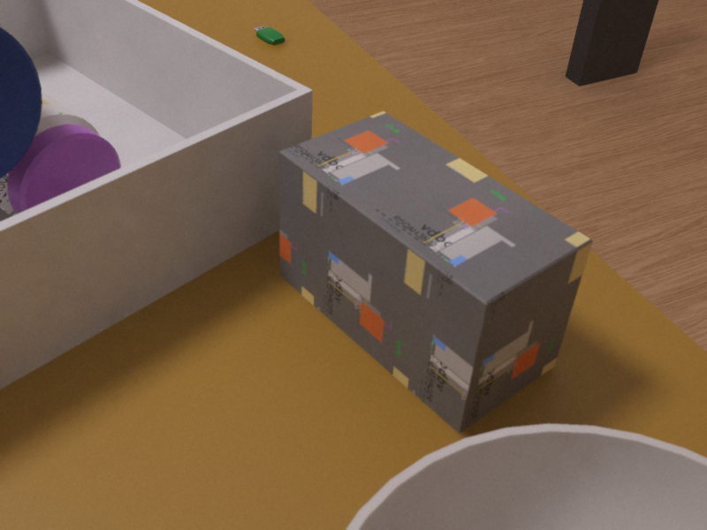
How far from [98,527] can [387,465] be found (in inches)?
4.38

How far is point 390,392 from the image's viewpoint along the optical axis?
0.356m

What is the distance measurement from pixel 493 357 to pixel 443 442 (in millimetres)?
44

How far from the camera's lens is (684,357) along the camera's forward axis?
1.253ft

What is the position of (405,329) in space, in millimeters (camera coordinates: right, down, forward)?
(21, 27, 340)

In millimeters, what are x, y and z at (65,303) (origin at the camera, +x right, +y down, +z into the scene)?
(-123, 16, 351)

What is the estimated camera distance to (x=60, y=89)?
0.537 meters

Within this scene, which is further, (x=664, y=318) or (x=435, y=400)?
(x=664, y=318)

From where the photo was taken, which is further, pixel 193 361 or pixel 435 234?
pixel 193 361

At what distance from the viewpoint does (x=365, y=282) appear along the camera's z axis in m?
0.350

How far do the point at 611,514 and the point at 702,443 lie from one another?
9.4 centimetres

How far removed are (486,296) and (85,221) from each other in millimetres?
166

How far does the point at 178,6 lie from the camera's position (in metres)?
0.655

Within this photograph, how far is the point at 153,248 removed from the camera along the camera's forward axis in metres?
0.375

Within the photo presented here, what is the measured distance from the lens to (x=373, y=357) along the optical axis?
0.370 metres

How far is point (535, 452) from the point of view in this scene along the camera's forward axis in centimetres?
26.4

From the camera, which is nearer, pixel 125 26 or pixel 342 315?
pixel 342 315
